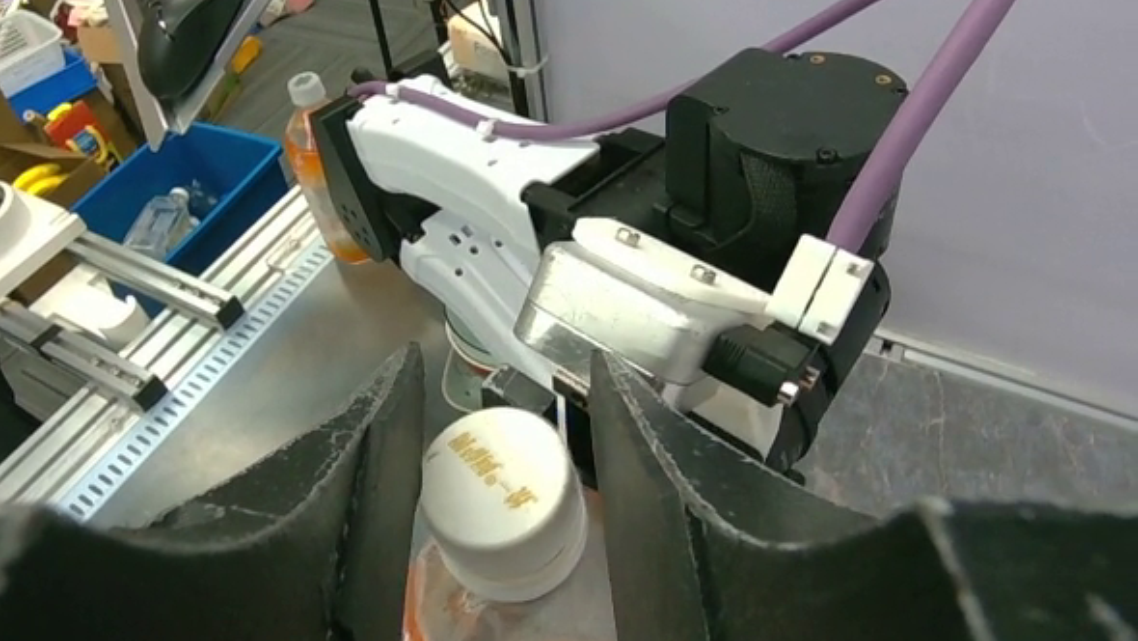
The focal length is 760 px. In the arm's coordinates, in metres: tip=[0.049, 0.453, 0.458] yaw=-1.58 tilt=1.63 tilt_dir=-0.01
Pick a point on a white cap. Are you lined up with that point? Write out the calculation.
White cap: pixel (502, 504)
Where the gripper would land if it went straight down: below the image
Error right in the image ≈ -0.001 m
Error up in the image ≈ -0.026 m (as if seen from straight overhead; perspective puts the point's pixel above the landing spot)
Image right, in the arm's axes = (cos(yaw), sin(yaw)) = (cos(-1.58), sin(-1.58)) = (-0.009, -1.000)
Image up, in the arm's axes = (-sin(yaw), cos(yaw)) = (1.000, -0.009)
Move = error right · image right + error up · image up = -0.001 · (-0.009, -1.000) + (-0.026) · (1.000, -0.009) = (-0.026, 0.001) m
Target = tip + move = (0.049, 0.453) + (-0.026, 0.001) = (0.023, 0.454) m
Distance to move = √((-0.026)² + 0.001²) = 0.026 m
Lined up (within 0.02 m)? 0.026 ≥ 0.02, so no
